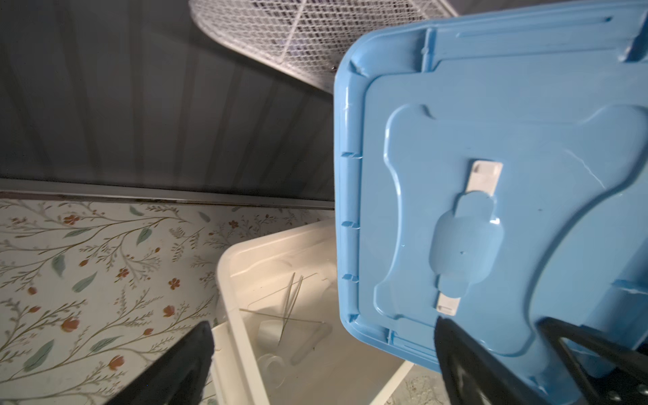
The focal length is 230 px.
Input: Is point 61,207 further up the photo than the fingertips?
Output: yes
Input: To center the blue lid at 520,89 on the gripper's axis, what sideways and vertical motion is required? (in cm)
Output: right: 13.0, up: 8.3
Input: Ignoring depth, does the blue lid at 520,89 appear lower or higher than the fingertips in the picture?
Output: higher
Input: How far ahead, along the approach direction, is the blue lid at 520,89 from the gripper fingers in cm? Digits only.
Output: 10.0
